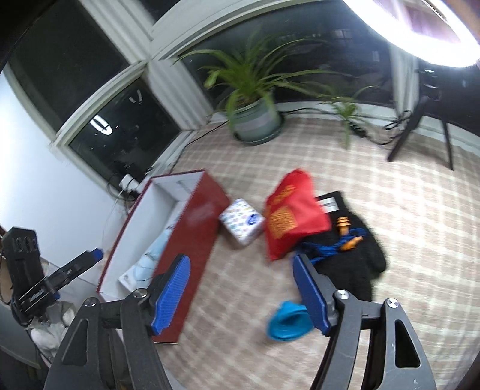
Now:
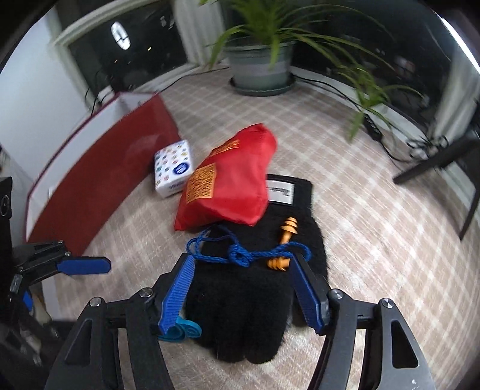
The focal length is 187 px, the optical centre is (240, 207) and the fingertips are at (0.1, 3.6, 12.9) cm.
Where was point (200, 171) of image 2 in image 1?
[276, 214]
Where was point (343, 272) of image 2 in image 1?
[384, 234]
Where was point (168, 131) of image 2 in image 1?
[218, 197]
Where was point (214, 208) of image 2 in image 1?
[301, 231]
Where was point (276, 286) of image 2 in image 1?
[355, 258]
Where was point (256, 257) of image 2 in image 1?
[334, 248]
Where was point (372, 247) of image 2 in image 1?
[393, 210]
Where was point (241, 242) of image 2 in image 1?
[321, 244]
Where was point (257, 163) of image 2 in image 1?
[310, 194]
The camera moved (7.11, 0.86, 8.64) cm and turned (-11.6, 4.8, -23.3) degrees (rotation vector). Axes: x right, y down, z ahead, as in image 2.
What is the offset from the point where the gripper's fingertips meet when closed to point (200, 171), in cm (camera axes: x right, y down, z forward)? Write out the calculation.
Same point in image 1: (276, 214)
Lens distortion: small
With the camera's turn undone = (276, 214) rotated by (11.6, -4.8, 23.3) degrees = (262, 188)
Disparity in x = 262 - 200 = 62 px
Pixels from centre = 262 - 240 = 22 px
Depth = (focal length × move right - pixels from centre × move ahead) / disparity = (187 × 7.11 - 22 × 8.64) / 62 = (1329.57 - 190.08) / 62 = 1139.49 / 62 = 18.4 cm
Right of the camera ≈ -4.0 cm
Down from the camera ≈ -3.7 cm
From the fingertips = (right, down, depth) - fingertips = (-4.0, -3.7, 18.4) - (0.1, 3.6, 12.9) = (-4.1, -7.3, 5.5) cm
Between the fingers? no
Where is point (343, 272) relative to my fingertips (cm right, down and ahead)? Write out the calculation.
Same point in image 1: (384, 234)
Lens distortion: too large to triangulate
Estimated depth ≈ 15.7 cm
Right of the camera ≈ 10.3 cm
Down from the camera ≈ 6.5 cm
From the fingertips = (right, down, depth) - fingertips = (10.3, 6.5, 15.7) - (0.1, 3.6, 12.9) = (10.2, 2.9, 2.8) cm
Between the fingers? no
